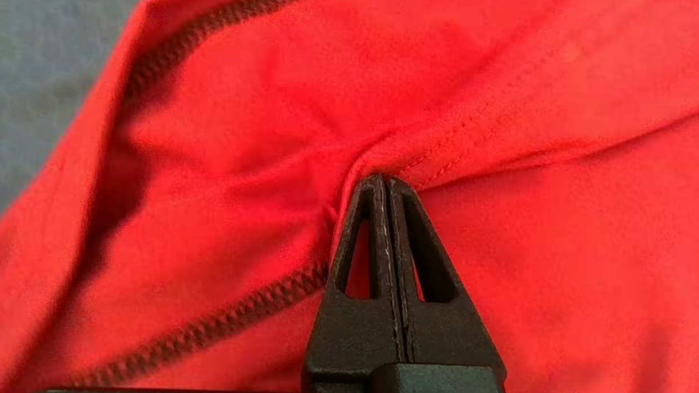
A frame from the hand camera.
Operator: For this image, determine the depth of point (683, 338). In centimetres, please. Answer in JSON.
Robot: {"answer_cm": 13.4}
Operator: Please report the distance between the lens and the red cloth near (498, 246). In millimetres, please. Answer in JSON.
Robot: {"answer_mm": 134}
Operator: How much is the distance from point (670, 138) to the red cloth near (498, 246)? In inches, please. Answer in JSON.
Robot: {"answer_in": 3.2}
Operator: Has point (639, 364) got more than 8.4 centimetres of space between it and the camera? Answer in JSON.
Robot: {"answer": true}
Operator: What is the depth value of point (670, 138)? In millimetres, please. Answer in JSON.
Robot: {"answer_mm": 143}
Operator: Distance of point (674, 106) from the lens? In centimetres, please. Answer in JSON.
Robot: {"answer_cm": 14.0}
